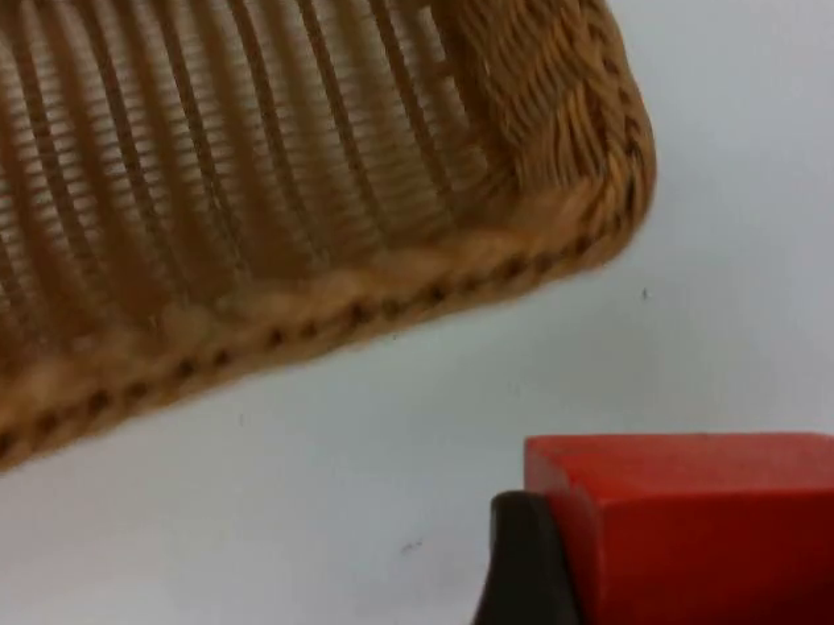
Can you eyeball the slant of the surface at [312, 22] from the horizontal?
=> 4 deg
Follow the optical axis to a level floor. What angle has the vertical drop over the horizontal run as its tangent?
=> 73 deg
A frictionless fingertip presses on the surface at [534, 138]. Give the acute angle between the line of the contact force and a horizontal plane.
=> 8 deg
